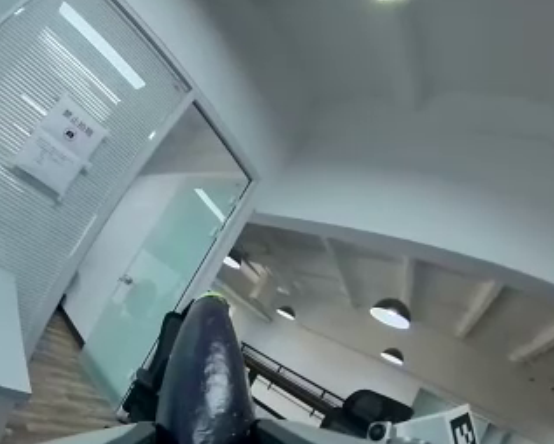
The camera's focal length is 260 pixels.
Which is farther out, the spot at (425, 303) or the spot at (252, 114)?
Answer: spot at (425, 303)
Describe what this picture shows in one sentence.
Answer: A tilted view of an office-like room shows a dark purple eggplant at a gripper in the foreground, with a glass door, a wall panel with a paper sign, and hanging lamps behind it.
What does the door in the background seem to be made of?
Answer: Glass
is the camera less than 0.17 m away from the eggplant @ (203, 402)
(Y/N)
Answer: Y
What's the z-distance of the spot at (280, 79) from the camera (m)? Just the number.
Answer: 2.63
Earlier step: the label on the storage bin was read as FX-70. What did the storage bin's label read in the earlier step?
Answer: FX-70
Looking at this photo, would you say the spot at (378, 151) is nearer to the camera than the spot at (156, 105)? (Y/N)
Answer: N
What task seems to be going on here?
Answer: Holding or moving an eggplant with a gripper
